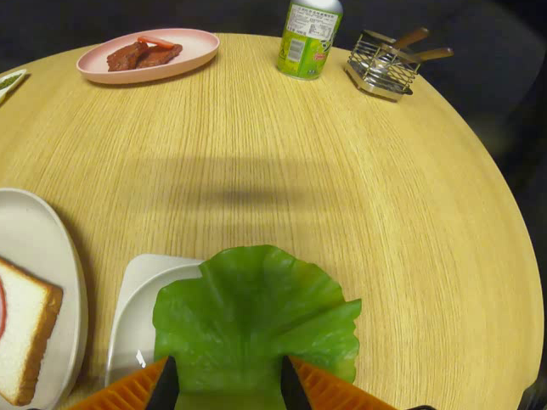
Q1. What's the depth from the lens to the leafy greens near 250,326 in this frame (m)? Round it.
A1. 0.14 m

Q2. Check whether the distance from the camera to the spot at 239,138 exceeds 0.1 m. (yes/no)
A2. yes

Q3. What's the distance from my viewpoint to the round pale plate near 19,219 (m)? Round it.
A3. 0.15 m

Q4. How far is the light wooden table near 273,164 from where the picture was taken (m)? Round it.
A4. 0.24 m

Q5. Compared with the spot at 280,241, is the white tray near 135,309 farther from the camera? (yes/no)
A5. no

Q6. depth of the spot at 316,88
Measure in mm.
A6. 345 mm

